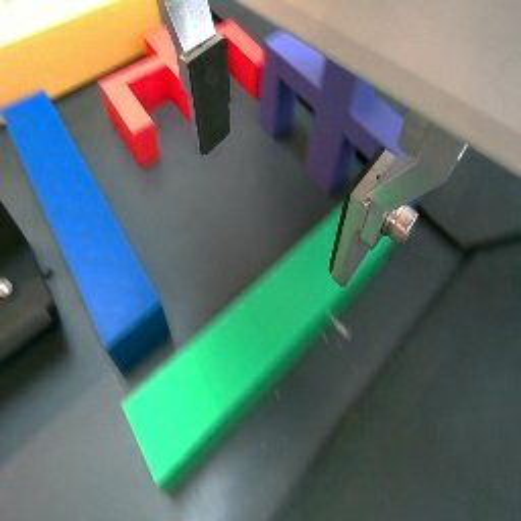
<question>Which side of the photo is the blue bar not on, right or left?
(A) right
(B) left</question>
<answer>A</answer>
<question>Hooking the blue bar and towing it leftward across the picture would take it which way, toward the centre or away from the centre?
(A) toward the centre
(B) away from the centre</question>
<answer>B</answer>
